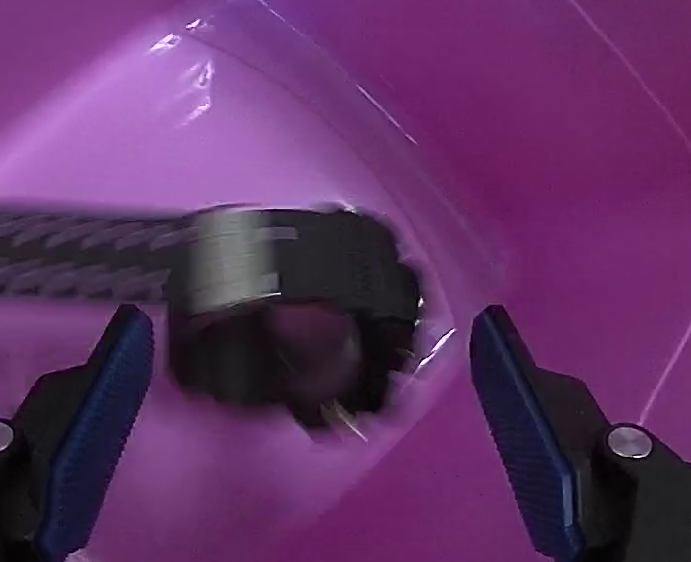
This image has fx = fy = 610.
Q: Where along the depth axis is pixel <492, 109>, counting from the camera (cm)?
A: 20.7
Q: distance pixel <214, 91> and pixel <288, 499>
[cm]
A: 17.6
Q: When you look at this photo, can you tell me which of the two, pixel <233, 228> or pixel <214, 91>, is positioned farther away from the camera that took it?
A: pixel <214, 91>
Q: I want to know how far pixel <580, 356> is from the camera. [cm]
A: 18.3
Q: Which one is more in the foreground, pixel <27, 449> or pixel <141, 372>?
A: pixel <27, 449>
